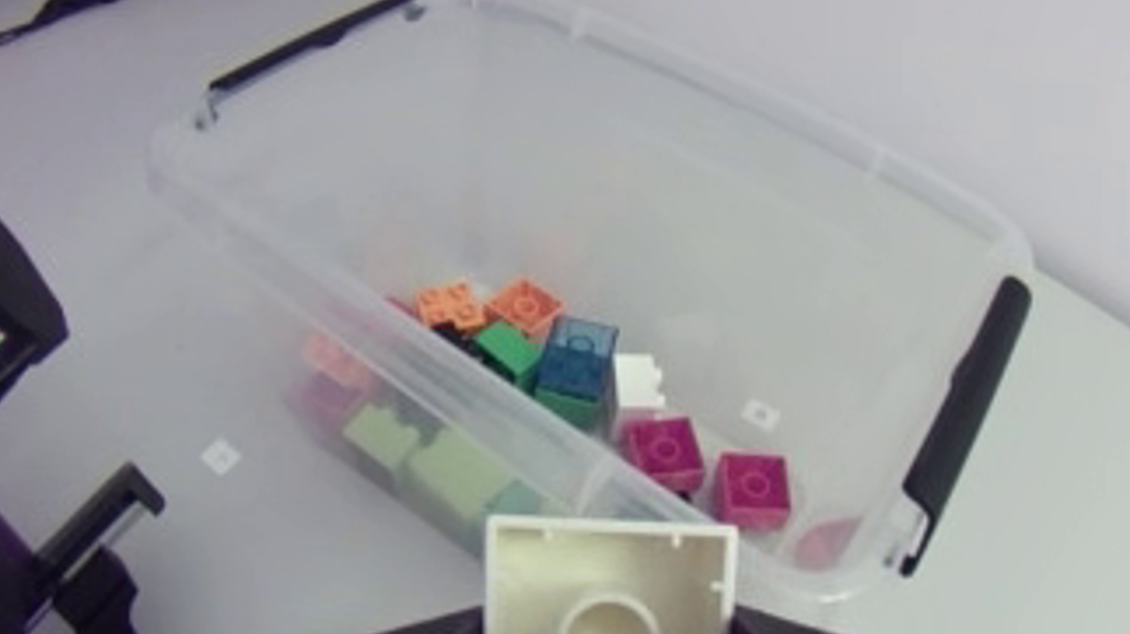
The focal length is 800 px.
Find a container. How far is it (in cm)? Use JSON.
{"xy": [481, 141], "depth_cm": 38.0}
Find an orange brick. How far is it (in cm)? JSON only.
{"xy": [526, 302], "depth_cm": 41.8}
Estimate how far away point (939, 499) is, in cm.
18.3
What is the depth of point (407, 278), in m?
0.41
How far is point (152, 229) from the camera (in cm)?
45.7
